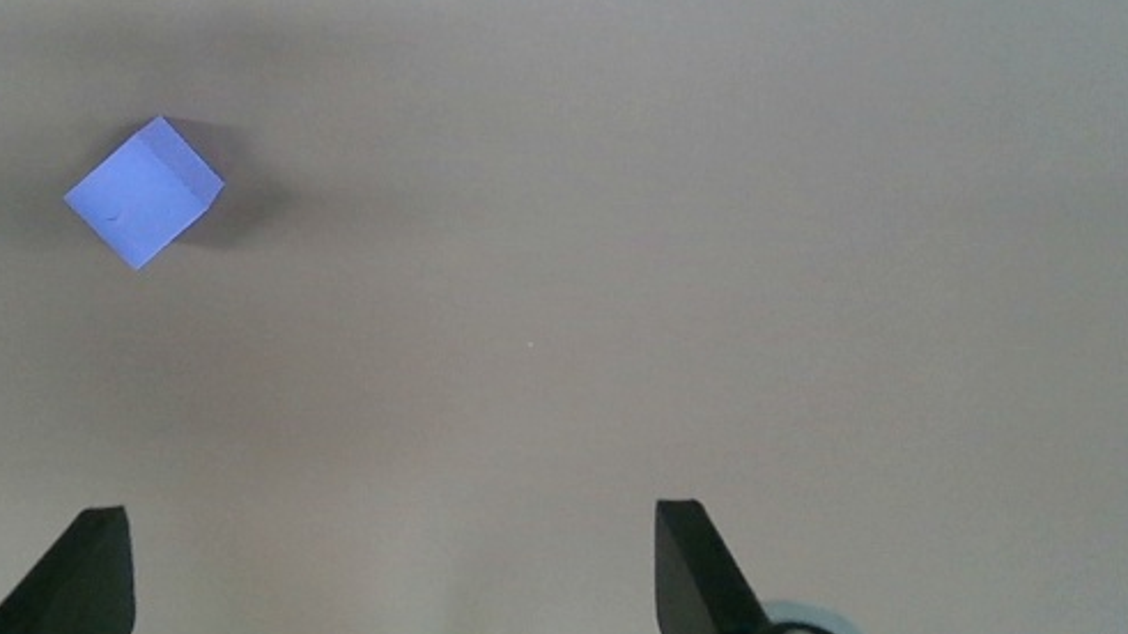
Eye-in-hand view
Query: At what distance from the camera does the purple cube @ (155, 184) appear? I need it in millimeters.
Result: The purple cube @ (155, 184) lies at roughly 518 mm from the camera.
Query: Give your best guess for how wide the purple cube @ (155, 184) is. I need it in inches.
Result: Side to side, the width of the purple cube @ (155, 184) is about 2.9 in.
